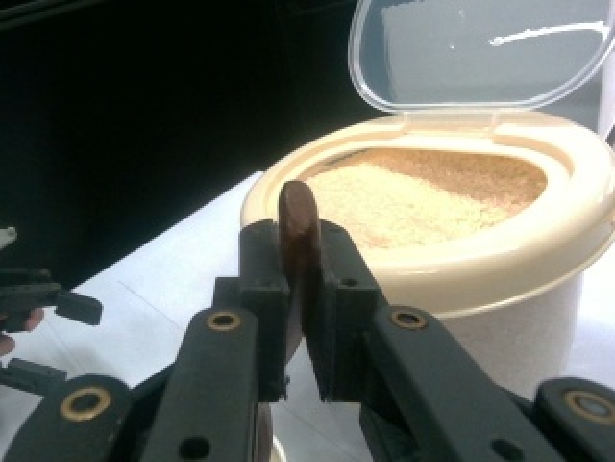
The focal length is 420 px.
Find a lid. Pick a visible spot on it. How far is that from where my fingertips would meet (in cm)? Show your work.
Where the fingertips would meet: at (286, 254), depth ≈ 11.2 cm
Lid: at (483, 54), depth ≈ 25.4 cm
Ahead = object depth − fingertip depth = 25.4 − 11.2 = 14.2 cm
Right of the fingertips ≈ 13.2 cm
Down from the fingertips ≈ -11.4 cm
Total distance = √(ahead² + right² + down²) = √(14.2² + 13.2² + (-11.4)²) = 22.5 cm
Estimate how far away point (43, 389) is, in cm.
28.8
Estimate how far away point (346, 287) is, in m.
0.077
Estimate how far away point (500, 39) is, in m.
0.245
